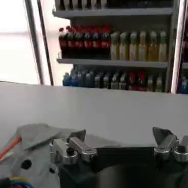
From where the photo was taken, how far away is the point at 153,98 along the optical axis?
19.34 inches

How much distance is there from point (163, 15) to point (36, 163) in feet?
4.832

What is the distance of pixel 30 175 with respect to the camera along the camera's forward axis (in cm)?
27.0

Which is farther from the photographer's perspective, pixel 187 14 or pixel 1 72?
pixel 1 72

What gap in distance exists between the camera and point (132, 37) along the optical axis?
1212 millimetres

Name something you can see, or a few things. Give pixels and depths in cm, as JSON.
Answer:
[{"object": "shirt", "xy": [28, 153], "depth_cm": 31.8}]

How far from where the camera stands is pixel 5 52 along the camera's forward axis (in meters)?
2.477

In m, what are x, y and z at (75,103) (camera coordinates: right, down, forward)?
(-0.051, 0.028, 0.502)

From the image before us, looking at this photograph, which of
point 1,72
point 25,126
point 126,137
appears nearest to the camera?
point 126,137

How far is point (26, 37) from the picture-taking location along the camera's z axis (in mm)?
2267

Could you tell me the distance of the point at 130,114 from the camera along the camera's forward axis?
41.7 cm

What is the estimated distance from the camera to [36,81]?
2.481 metres

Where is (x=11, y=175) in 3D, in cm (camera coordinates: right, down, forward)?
(-12.6, 12.7, 27.5)

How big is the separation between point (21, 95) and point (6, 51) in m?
2.175

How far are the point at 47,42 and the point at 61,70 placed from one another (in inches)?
14.54

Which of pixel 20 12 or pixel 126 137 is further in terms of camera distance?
pixel 20 12

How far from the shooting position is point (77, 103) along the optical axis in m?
0.505

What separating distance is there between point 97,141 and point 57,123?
120mm
